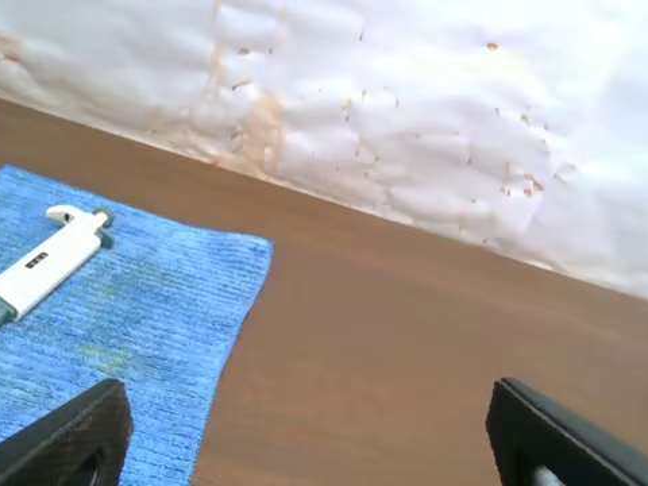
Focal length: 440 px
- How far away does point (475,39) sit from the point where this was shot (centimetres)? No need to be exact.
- It's roughly 53 cm from the lens.
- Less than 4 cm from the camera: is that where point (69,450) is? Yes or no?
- No.
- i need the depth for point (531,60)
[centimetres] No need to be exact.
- Estimated at 53 cm.
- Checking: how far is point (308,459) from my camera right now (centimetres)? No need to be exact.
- 27 cm, roughly.
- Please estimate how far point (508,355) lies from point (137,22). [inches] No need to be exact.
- I'd say 23 in.
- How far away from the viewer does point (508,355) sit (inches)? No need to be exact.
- 17 in from the camera.
